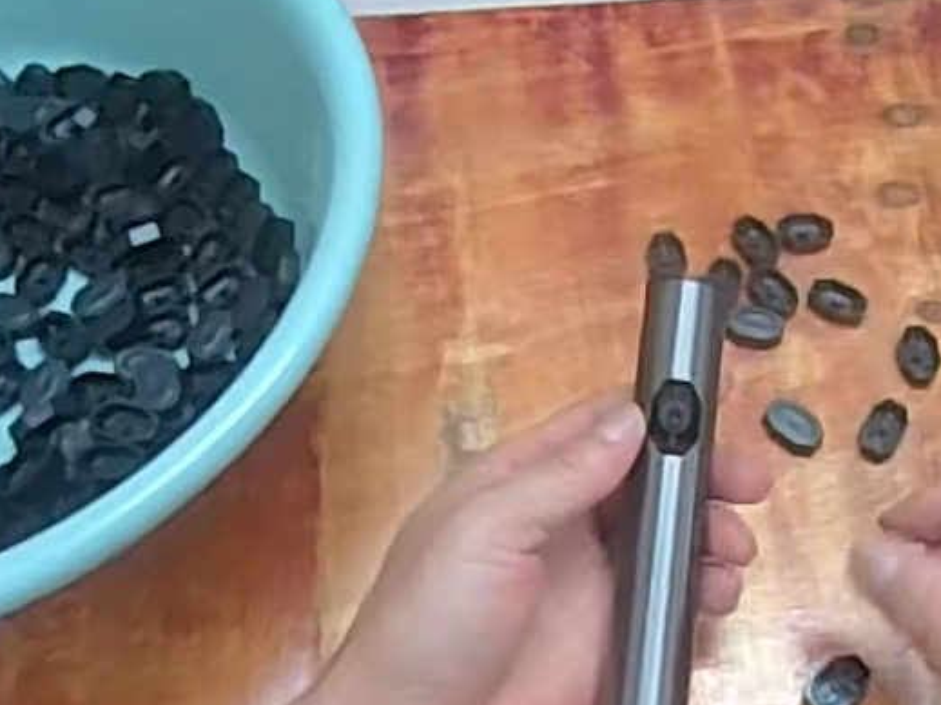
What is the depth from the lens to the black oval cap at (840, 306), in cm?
47.9
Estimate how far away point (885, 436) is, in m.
0.446
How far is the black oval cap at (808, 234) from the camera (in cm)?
49.7
